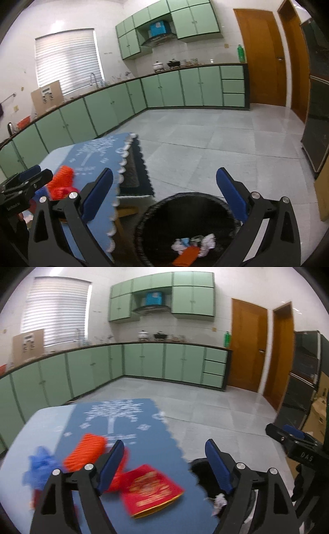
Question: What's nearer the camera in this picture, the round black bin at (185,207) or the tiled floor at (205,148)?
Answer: The round black bin.

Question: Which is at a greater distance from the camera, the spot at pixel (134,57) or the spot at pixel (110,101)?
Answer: The spot at pixel (134,57).

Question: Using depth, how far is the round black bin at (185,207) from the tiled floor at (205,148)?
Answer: 0.80 meters.

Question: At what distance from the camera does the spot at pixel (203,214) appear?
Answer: 0.41 meters.

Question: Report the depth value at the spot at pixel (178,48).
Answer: 2.25 meters.

